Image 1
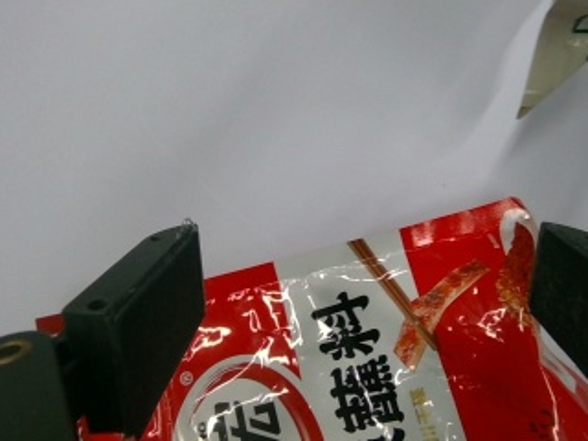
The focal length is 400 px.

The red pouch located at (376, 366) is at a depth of 16.1 cm.
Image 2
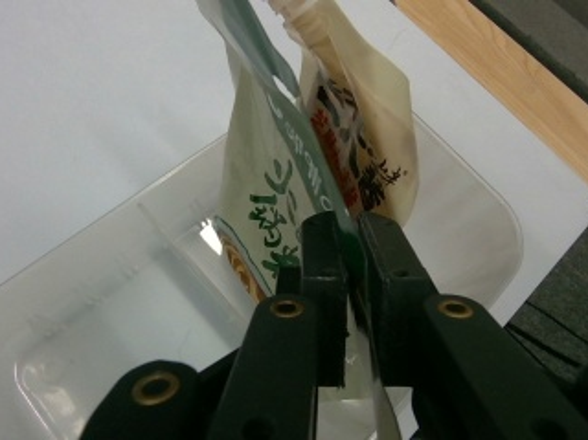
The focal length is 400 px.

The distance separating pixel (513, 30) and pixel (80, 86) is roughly 131.3 cm.
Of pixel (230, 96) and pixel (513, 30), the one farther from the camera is pixel (513, 30).
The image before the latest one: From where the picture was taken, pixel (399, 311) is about 16.1 cm away.
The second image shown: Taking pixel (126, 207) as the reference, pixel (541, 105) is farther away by 9.0 cm.
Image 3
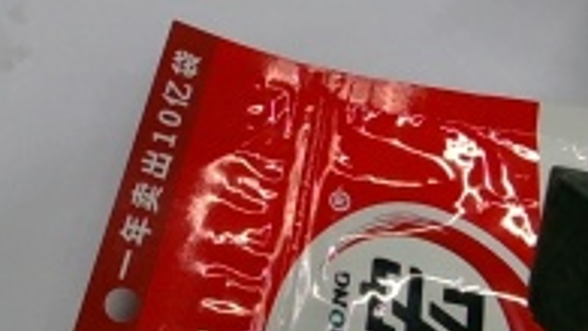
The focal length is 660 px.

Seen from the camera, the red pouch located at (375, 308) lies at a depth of 15.7 cm.
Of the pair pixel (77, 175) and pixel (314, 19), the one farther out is pixel (314, 19).
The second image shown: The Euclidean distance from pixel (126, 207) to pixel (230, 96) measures 10.5 cm.
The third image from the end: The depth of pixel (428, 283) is 16.0 cm.
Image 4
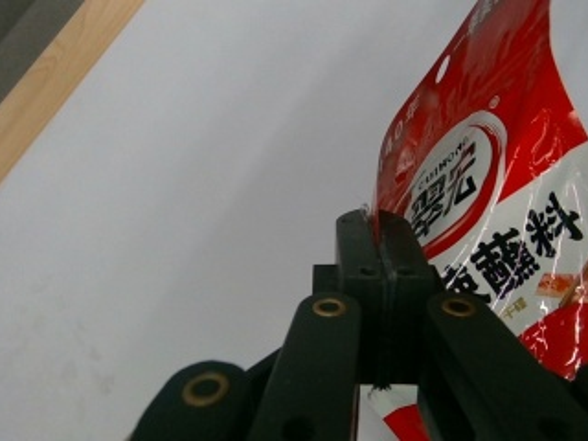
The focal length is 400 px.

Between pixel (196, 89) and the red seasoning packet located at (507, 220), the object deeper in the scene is pixel (196, 89).
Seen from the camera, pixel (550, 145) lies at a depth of 16.6 cm.
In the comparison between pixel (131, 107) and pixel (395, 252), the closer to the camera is pixel (395, 252).
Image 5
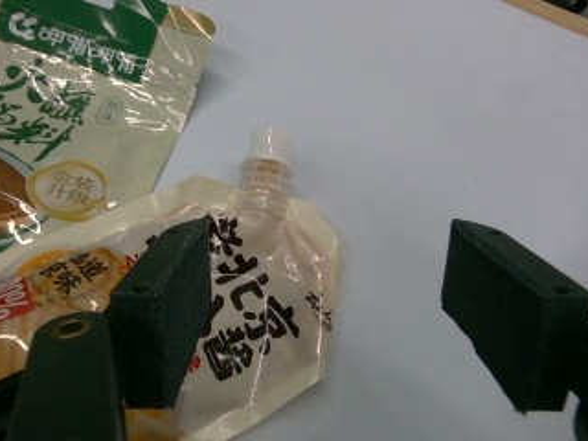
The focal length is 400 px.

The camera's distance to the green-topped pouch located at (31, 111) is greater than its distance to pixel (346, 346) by 2.9 cm.
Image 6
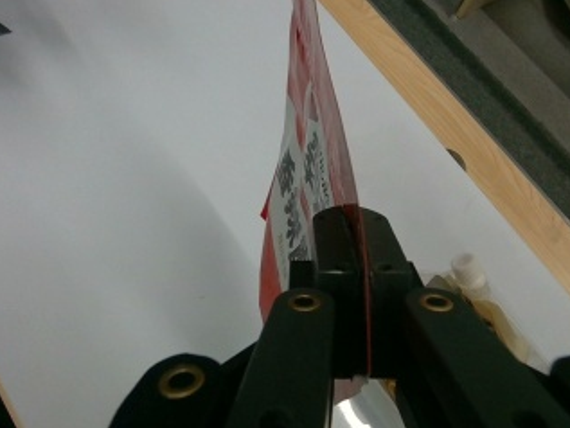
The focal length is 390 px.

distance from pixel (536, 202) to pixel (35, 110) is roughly 58.9 cm
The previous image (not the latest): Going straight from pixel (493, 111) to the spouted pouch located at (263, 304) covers 18.6 cm.
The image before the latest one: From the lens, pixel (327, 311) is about 15.5 cm away.
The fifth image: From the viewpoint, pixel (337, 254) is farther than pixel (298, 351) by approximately 2.6 cm.
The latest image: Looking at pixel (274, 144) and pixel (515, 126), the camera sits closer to pixel (274, 144).
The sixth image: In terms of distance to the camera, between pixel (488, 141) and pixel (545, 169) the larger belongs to pixel (545, 169).
